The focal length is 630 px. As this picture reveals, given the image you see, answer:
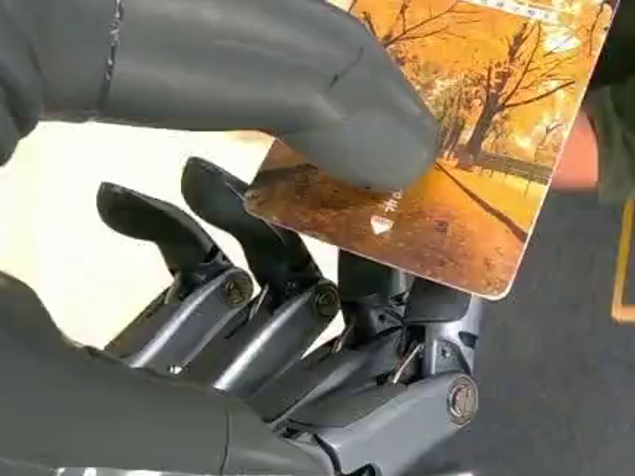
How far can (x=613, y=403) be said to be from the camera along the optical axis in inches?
70.42

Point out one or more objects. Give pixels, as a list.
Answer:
- card (457, 95)

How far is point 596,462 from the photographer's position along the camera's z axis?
1.765 metres

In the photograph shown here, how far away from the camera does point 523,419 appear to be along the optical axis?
5.225 ft

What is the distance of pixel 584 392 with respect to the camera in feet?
5.610

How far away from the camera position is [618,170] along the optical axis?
1.751ft
